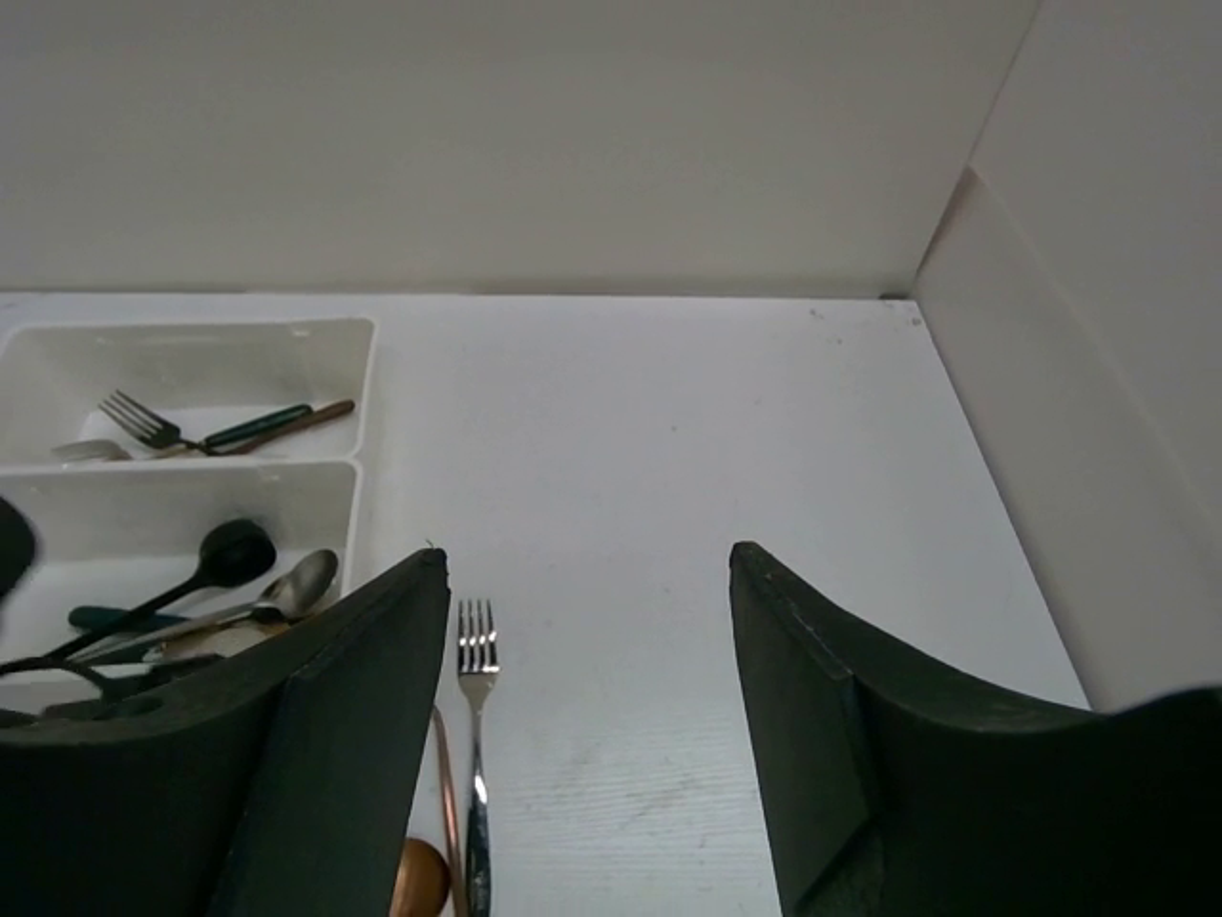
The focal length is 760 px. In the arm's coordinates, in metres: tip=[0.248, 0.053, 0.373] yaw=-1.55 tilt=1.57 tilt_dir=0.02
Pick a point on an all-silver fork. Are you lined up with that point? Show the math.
All-silver fork: pixel (478, 631)
Going straight down, the gripper lands at: (583, 902)
Error right in the picture: about -0.075 m
Error up in the picture: about 0.162 m
Picture right, in the arm's axes = (cos(yaw), sin(yaw)) = (cos(-1.55), sin(-1.55)) = (0.021, -1.000)
Picture up, in the arm's axes = (-sin(yaw), cos(yaw)) = (1.000, 0.021)
Move = error right * picture right + error up * picture up = -0.075 * (0.021, -1.000) + 0.162 * (1.000, 0.021) = (0.160, 0.078) m
Target = tip + move = (0.248, 0.053) + (0.160, 0.078) = (0.408, 0.131) m
Length of the move = sqrt(0.160^2 + 0.078^2) = 0.178 m
Lined up (within 0.02 m)? 0.178 >= 0.02, so no
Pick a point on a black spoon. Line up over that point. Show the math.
Black spoon: pixel (235, 553)
Going straight down, the gripper lands at: (583, 902)
Error right in the picture: about -0.240 m
Error up in the picture: about 0.200 m
Picture right, in the arm's axes = (cos(yaw), sin(yaw)) = (cos(-1.55), sin(-1.55)) = (0.021, -1.000)
Picture up, in the arm's axes = (-sin(yaw), cos(yaw)) = (1.000, 0.021)
Move = error right * picture right + error up * picture up = -0.240 * (0.021, -1.000) + 0.200 * (1.000, 0.021) = (0.195, 0.244) m
Target = tip + move = (0.248, 0.053) + (0.195, 0.244) = (0.443, 0.297) m
Length of the move = sqrt(0.195^2 + 0.244^2) = 0.312 m
Lined up before moving (within 0.02 m)? 0.312 >= 0.02, so no
